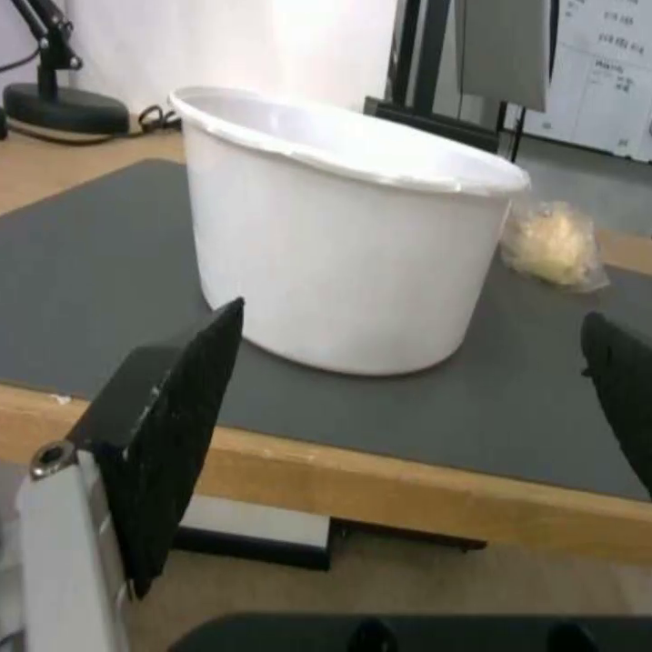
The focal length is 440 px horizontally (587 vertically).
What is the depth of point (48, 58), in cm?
58.4
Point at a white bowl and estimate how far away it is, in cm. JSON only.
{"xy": [340, 225], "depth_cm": 21.7}
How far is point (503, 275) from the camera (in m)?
0.463
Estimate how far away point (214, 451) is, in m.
0.196
